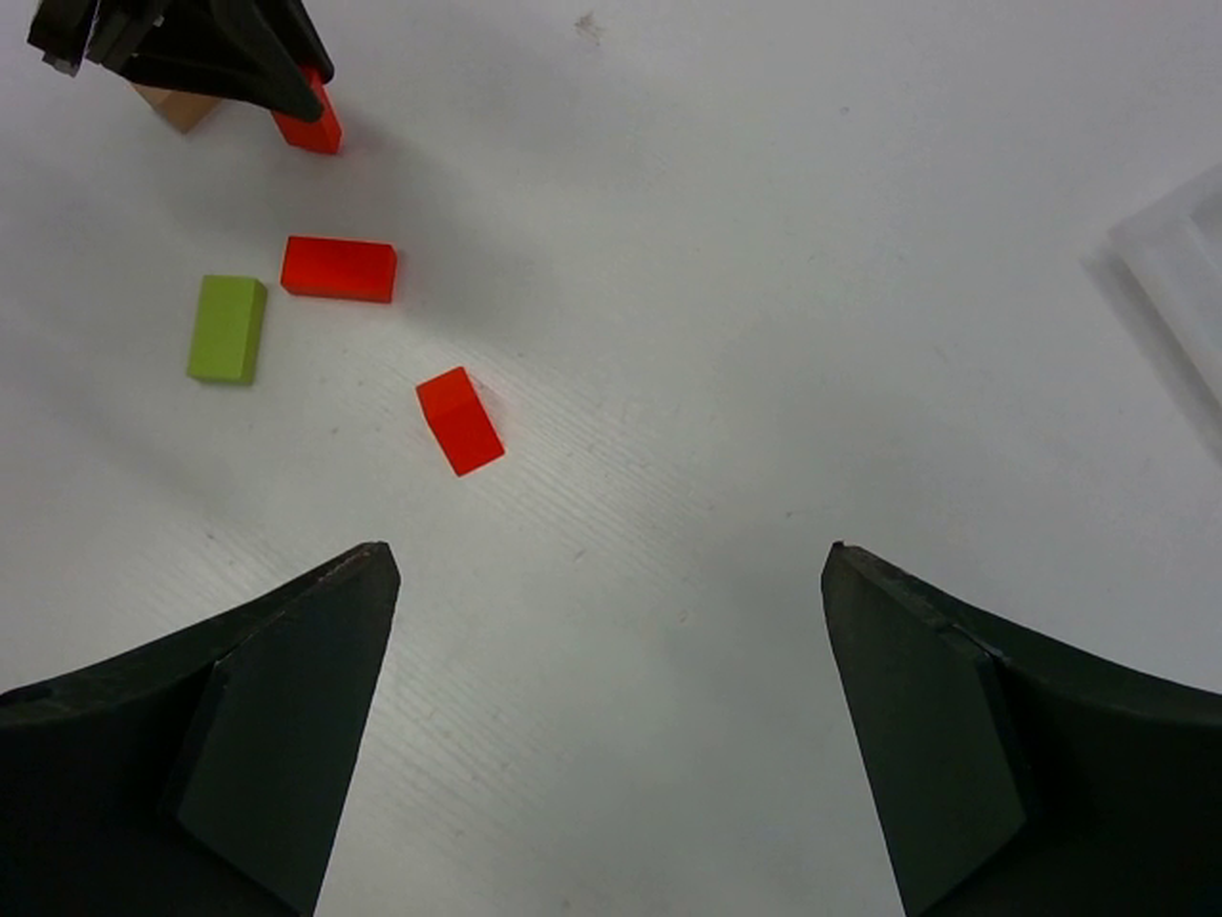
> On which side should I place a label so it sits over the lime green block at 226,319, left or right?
left
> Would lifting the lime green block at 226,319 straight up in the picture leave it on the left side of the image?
yes
